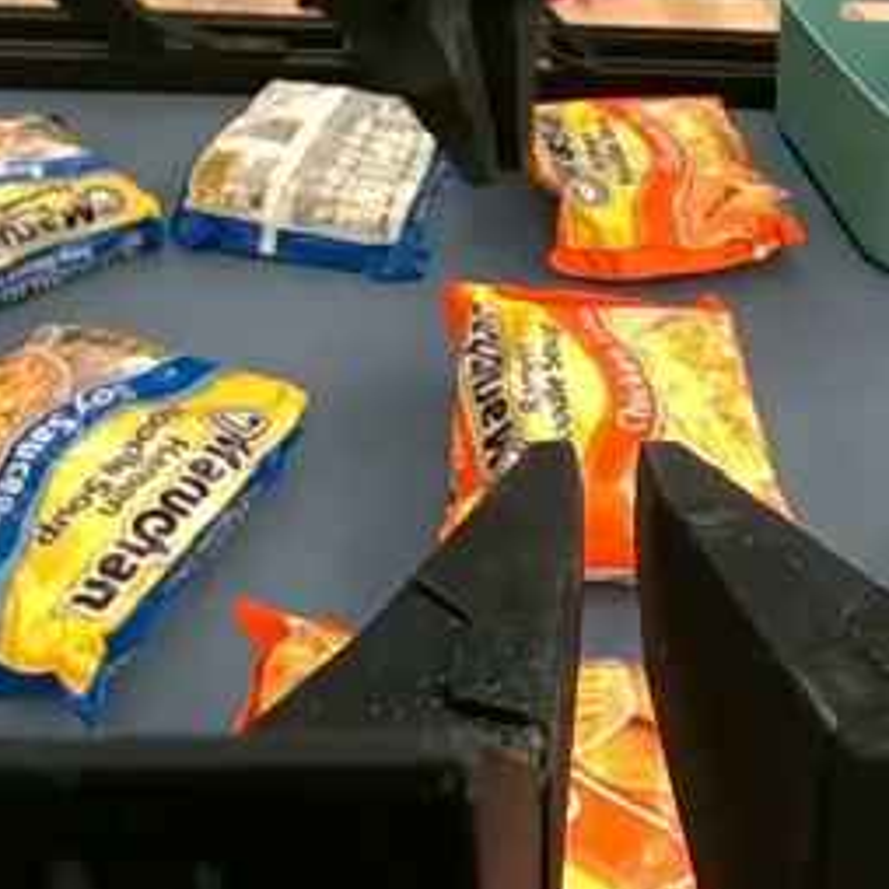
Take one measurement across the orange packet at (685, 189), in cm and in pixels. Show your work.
Actual size ≈ 10.5 cm
Endpoints: (551, 189), (782, 189)
Apparent size = 782 - 551 = 231 px
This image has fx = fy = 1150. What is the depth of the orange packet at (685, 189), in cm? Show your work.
Depth = focal length · actual size / apparent size = 1150 · 10.5 / 231 = 52.3 cm
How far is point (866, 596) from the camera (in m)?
0.074
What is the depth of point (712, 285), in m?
0.506
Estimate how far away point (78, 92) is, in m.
0.616
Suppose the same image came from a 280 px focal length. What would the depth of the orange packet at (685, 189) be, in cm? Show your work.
Depth = focal length · actual size / apparent size = 280 · 10.5 / 231 = 12.7 cm
